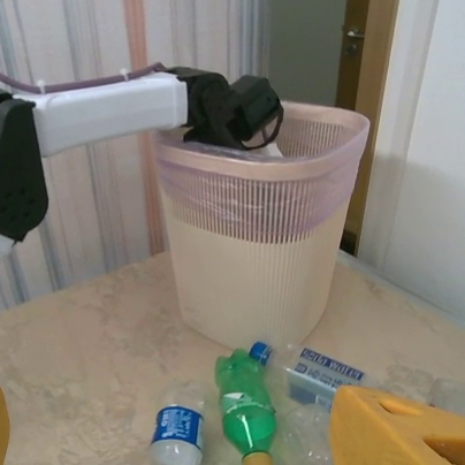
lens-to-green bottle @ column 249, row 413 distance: 499 millimetres
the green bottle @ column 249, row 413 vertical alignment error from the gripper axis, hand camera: 320 millimetres down
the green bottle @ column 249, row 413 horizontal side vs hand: Right
